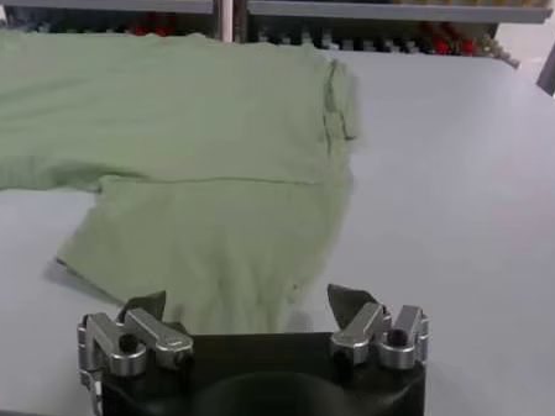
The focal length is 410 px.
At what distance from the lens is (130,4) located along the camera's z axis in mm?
1223

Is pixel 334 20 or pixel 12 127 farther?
pixel 334 20

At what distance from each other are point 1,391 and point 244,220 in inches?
6.95

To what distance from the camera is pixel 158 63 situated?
0.558 m

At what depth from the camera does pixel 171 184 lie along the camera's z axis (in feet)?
1.078

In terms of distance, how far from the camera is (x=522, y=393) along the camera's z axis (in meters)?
0.221

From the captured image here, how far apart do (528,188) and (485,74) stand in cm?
28.5

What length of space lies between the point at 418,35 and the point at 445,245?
1382 millimetres

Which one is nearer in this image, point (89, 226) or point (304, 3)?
point (89, 226)

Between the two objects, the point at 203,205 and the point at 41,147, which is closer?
the point at 203,205

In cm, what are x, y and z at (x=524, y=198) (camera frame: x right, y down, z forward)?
(20.7, -0.8, 36.4)

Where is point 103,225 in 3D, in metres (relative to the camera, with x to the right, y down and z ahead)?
(-0.120, 0.012, 0.272)

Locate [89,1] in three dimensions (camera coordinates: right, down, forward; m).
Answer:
(-0.582, -0.638, 1.214)

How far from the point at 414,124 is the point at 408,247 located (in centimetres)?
20.7

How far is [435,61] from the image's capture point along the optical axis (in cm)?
63.2

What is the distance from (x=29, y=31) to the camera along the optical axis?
1.344 m

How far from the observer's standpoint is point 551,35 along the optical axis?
1.657m

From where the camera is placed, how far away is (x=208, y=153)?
1.238 feet

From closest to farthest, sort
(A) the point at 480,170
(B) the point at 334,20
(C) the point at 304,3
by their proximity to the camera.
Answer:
1. (A) the point at 480,170
2. (C) the point at 304,3
3. (B) the point at 334,20

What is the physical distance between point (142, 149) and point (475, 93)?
1.379 ft

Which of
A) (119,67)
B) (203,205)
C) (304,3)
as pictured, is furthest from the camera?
(304,3)

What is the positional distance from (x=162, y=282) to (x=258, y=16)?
139.4 cm

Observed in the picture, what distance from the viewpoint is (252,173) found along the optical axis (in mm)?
356
